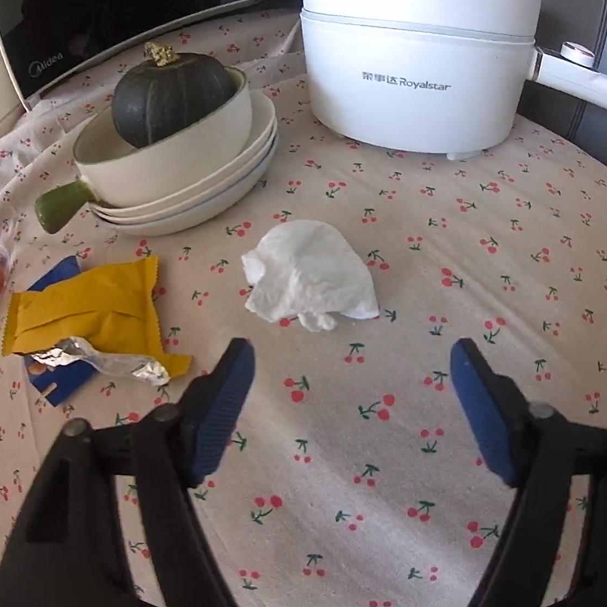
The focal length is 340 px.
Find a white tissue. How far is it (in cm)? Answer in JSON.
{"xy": [303, 269], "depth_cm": 15.7}
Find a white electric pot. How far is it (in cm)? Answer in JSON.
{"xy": [421, 52], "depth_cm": 19.9}
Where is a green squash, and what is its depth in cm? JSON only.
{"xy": [169, 91], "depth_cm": 18.3}
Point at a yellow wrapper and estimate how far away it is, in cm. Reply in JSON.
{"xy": [106, 306], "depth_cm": 15.8}
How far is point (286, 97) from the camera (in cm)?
35.5
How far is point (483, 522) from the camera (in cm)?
10.8
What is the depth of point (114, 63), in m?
0.258
